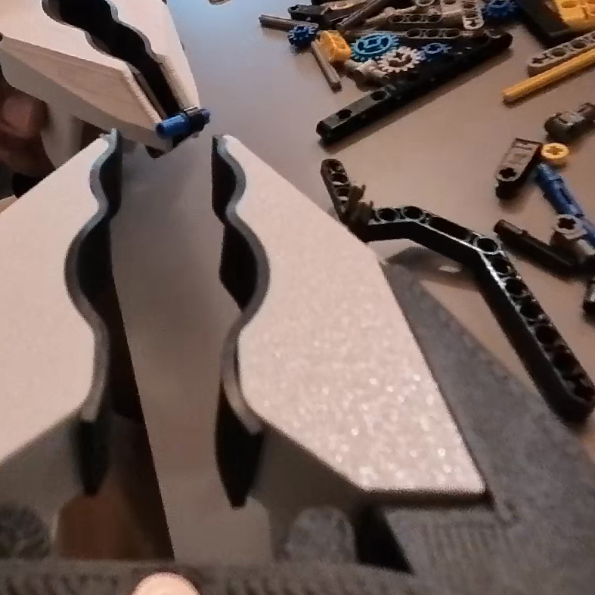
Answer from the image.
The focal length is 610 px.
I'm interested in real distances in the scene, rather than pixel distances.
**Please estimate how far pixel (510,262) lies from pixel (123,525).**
0.132 m

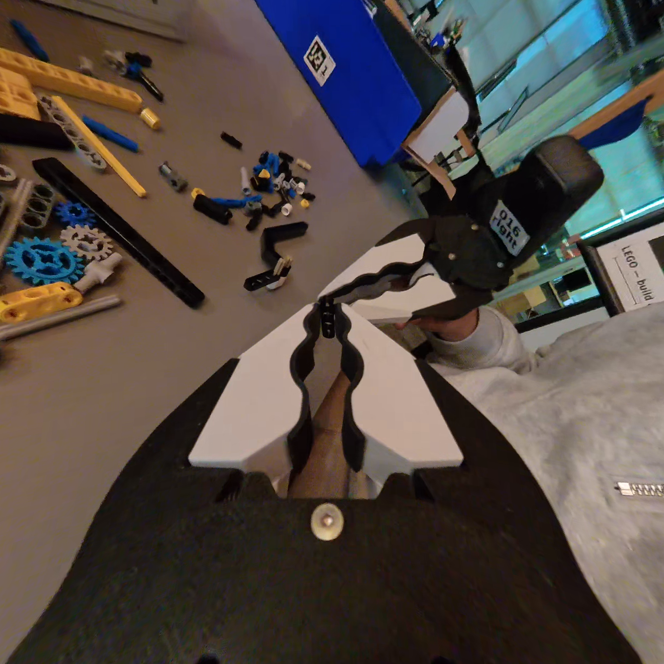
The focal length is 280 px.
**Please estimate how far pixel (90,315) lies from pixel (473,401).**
0.262 m

